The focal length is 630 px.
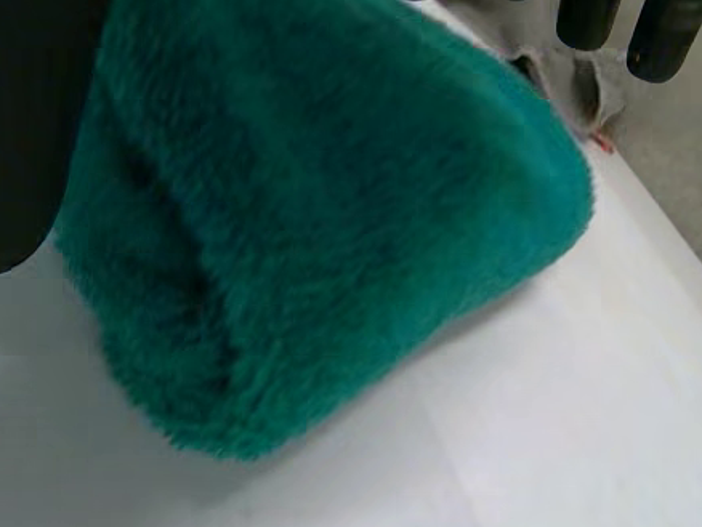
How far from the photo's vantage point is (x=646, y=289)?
1.311 feet

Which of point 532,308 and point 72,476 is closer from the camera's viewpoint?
point 72,476

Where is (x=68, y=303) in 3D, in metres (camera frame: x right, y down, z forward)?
(-0.055, 0.008, 0.126)

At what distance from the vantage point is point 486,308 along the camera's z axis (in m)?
0.23

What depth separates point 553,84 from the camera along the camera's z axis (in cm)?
56.4

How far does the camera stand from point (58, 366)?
0.387ft

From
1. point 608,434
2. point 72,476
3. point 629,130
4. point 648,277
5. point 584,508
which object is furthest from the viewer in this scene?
point 629,130

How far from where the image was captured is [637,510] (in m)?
0.22

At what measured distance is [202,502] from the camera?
11.9cm

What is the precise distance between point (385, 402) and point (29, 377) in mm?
86

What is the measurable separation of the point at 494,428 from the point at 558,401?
48 millimetres

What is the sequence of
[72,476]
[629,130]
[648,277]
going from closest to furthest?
[72,476] < [648,277] < [629,130]

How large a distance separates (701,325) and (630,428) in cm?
23.4

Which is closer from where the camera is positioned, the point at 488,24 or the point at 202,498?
the point at 202,498

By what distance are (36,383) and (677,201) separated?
2.209ft

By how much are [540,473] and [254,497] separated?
10.4 centimetres

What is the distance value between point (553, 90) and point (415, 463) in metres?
0.47

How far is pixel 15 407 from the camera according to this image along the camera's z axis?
10.9cm

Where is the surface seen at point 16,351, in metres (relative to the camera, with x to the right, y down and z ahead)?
(-0.058, 0.015, 0.115)

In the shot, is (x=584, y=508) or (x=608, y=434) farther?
(x=608, y=434)

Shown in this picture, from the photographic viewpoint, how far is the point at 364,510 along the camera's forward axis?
0.14 meters

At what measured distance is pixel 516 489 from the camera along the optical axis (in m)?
0.18

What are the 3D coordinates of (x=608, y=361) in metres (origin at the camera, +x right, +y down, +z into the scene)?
(0.116, 0.044, 0.281)
